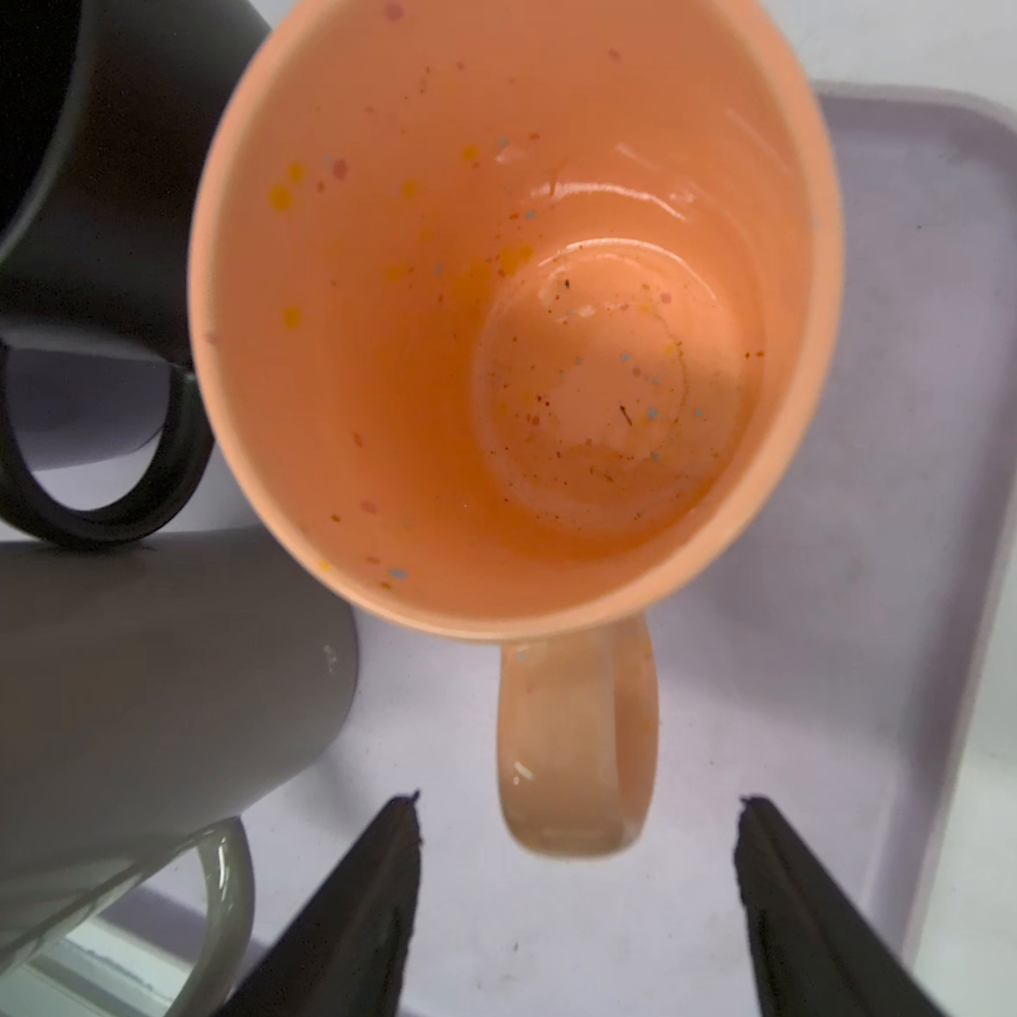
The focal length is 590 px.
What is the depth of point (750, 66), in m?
0.070
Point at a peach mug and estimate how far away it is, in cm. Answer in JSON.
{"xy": [518, 225], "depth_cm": 13.4}
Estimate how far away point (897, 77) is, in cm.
15.2
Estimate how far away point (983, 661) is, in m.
0.148
